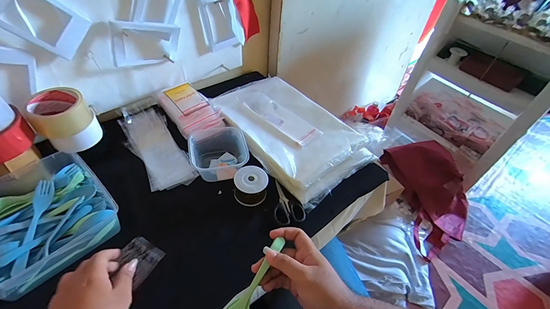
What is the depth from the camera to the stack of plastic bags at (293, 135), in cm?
69.5
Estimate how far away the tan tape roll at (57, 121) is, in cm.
51.7
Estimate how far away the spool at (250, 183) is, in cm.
56.1
